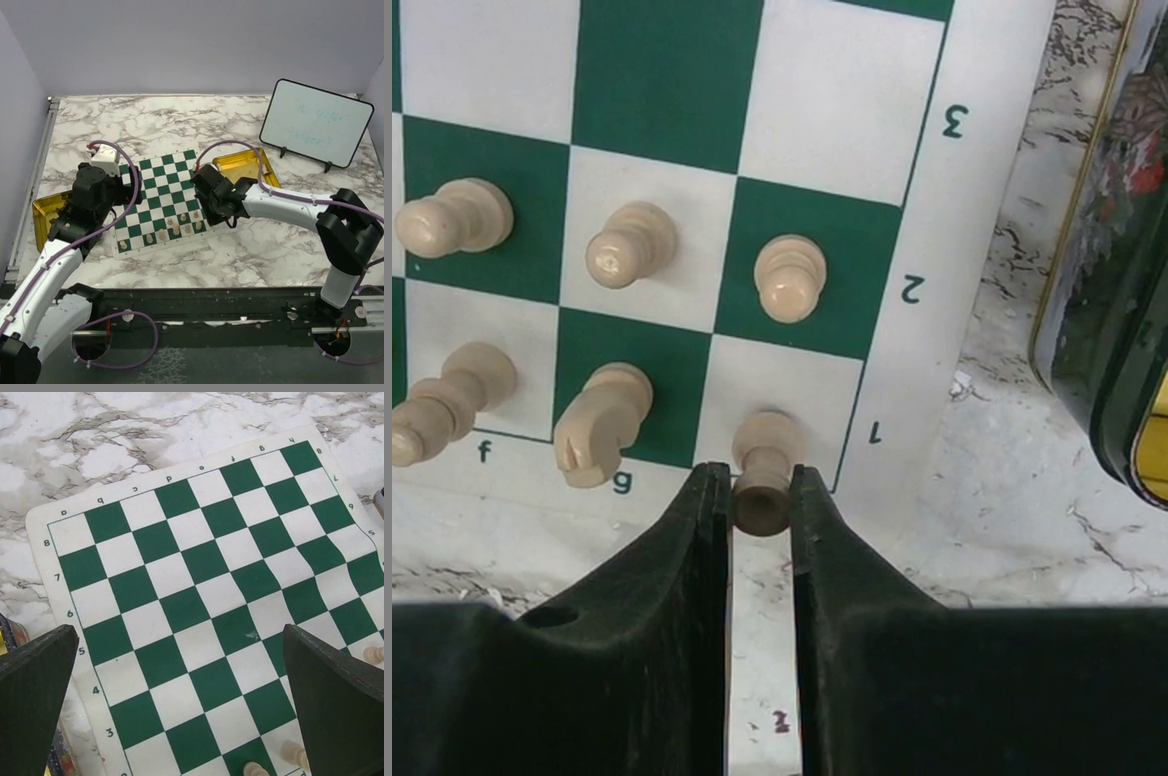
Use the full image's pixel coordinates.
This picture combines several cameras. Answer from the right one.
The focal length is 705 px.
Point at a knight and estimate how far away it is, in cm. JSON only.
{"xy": [594, 424], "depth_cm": 14.3}
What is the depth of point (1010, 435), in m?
0.18
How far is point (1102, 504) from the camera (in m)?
0.18
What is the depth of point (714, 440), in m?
0.18
